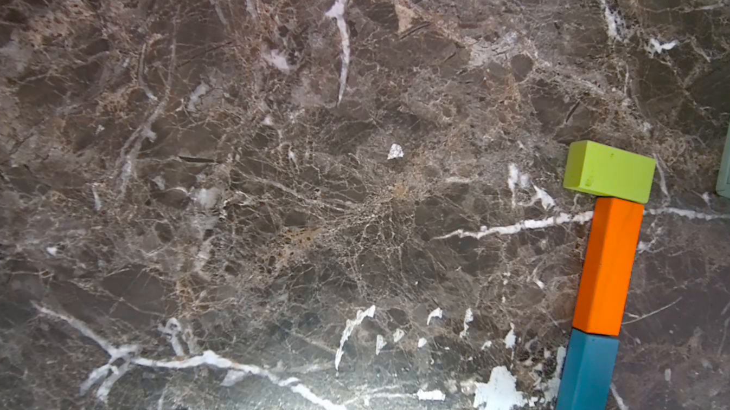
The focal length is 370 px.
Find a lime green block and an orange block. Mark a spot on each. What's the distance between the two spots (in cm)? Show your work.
Lime green block: pixel (610, 180), depth ≈ 24.7 cm
Orange block: pixel (608, 267), depth ≈ 25.3 cm
Offset across the image ≈ 5.6 cm
Depth offset = 25.3 − 24.7 = 0.6 cm
Distance = √(offset across the image² + depth offset²) = √(5.6² + 0.6²) = 5.6 cm
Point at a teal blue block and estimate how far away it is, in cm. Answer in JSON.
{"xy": [588, 379], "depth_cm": 25.6}
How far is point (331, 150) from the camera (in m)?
0.21
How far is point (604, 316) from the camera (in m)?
0.26
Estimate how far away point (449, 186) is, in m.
0.23
